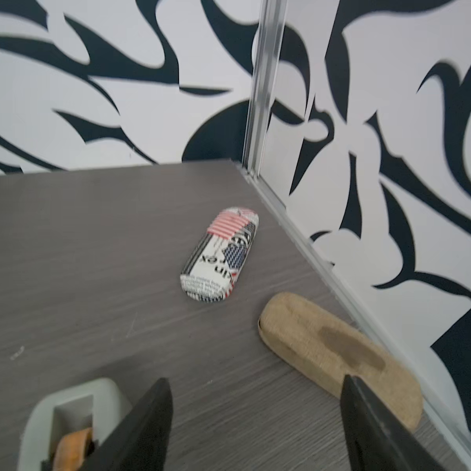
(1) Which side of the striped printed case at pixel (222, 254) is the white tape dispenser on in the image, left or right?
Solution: left
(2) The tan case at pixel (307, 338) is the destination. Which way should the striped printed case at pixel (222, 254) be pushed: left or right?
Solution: right
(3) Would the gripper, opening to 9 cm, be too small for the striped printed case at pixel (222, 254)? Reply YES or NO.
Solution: NO
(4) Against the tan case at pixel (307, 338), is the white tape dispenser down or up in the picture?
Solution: down
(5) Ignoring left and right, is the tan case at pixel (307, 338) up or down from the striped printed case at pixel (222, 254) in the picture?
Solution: down
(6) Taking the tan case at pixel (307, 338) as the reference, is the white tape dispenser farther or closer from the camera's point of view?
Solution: closer
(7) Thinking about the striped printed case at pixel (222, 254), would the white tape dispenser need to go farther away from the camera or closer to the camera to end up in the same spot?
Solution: farther
